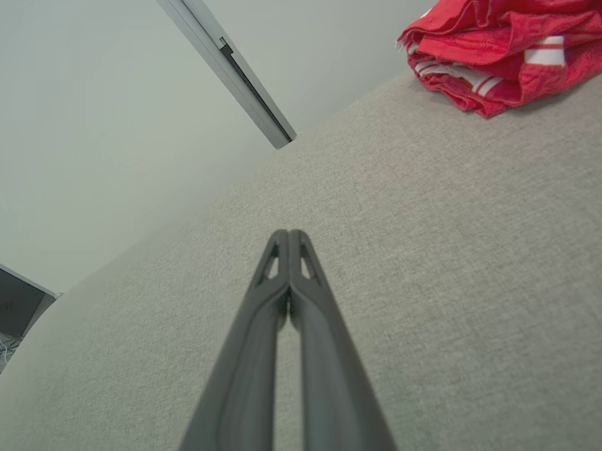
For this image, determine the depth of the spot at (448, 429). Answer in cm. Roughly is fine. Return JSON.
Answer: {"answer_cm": 14}
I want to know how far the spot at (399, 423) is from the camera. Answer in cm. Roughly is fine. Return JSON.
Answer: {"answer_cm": 15}
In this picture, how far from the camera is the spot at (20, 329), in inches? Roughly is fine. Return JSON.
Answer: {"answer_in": 66}
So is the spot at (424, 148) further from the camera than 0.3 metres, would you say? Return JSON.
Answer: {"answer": false}
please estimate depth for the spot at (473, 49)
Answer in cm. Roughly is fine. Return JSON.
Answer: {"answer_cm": 23}
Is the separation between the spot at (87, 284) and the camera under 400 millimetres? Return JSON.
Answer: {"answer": false}
